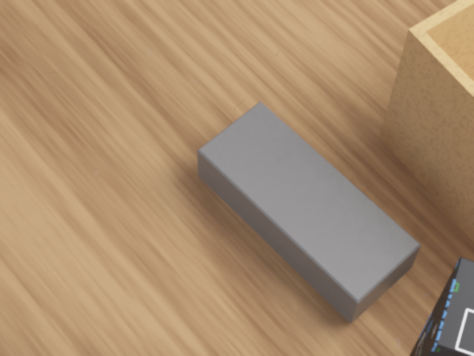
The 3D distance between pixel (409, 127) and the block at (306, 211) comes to 90 mm.
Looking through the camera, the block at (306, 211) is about 608 mm away.
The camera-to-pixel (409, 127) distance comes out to 633 mm.
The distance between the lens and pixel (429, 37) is 570 mm.
